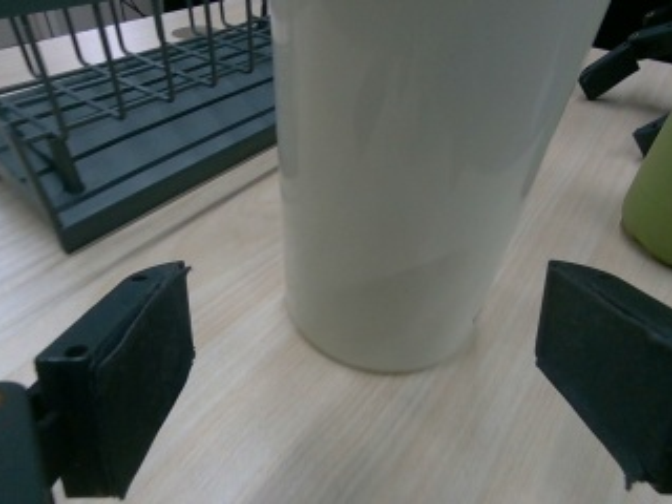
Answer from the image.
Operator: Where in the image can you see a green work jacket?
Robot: There isn't a green work jacket in this view.
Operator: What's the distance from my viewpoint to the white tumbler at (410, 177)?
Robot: I'd estimate 4.4 inches.
